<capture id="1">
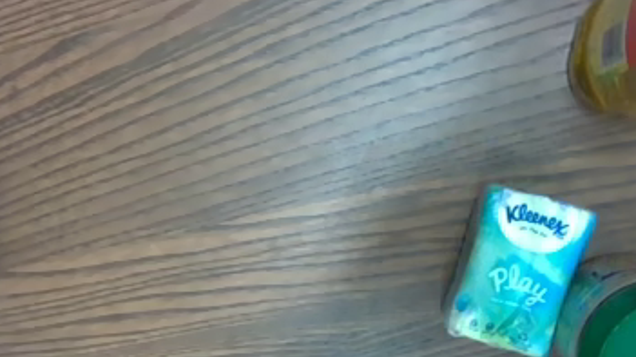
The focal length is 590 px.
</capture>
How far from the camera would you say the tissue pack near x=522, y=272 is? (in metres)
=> Around 0.27 metres
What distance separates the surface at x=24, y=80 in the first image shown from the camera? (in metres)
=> Around 0.34 metres
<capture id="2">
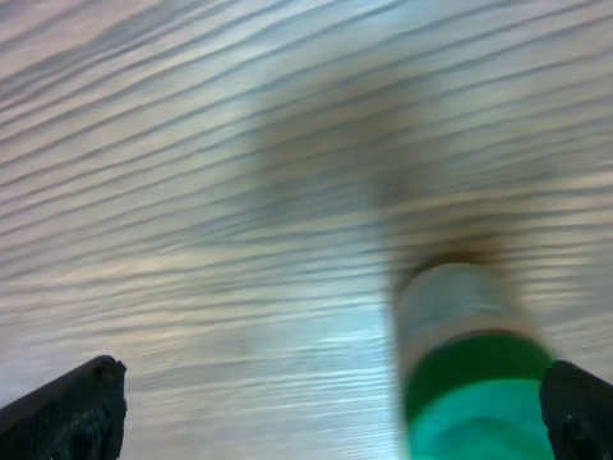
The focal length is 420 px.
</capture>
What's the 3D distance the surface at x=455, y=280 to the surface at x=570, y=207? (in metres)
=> Around 0.06 metres
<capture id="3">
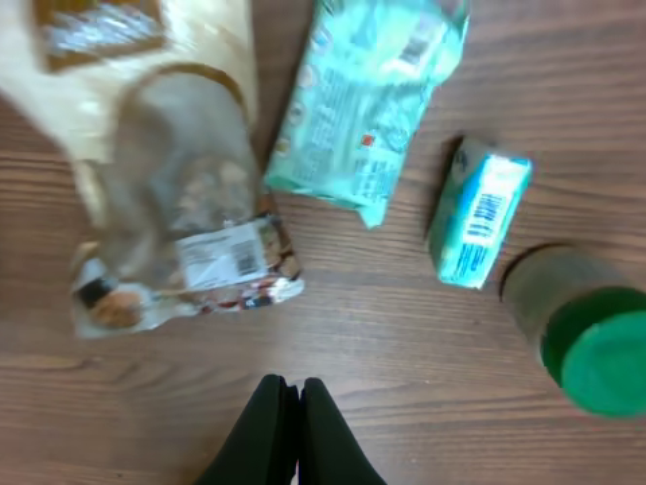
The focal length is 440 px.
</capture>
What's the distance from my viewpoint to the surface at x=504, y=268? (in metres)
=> Around 0.30 metres
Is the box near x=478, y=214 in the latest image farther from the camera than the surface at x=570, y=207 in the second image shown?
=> Yes
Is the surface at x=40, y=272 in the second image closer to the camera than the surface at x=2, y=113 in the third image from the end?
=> Yes
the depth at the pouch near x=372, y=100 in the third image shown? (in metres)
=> Around 0.23 metres
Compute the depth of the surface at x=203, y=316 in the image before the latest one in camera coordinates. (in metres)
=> Around 0.23 metres
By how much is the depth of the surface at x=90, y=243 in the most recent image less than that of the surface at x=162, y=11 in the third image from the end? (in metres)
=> 0.06 metres
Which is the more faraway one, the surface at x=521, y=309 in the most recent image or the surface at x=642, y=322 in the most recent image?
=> The surface at x=521, y=309 in the most recent image
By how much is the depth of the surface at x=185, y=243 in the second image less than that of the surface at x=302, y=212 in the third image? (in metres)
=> 0.07 metres
